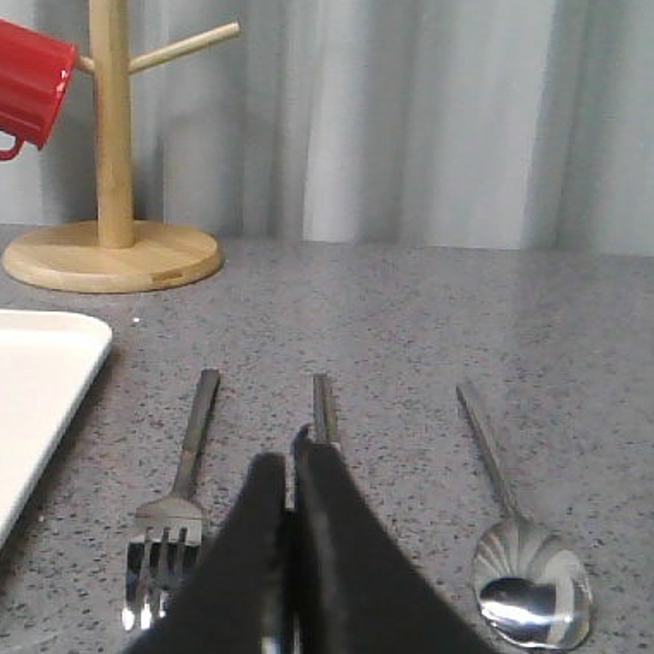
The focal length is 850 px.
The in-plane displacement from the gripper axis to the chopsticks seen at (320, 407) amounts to 0.6 in right and 4.8 in down.
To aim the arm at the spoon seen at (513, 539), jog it 3.1 in right and 4.8 in down.
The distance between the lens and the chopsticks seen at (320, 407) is 15.5 in.
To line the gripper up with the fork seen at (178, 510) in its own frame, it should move 1.5 in left and 4.1 in down.
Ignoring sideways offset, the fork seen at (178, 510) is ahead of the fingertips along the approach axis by 5.8 in.
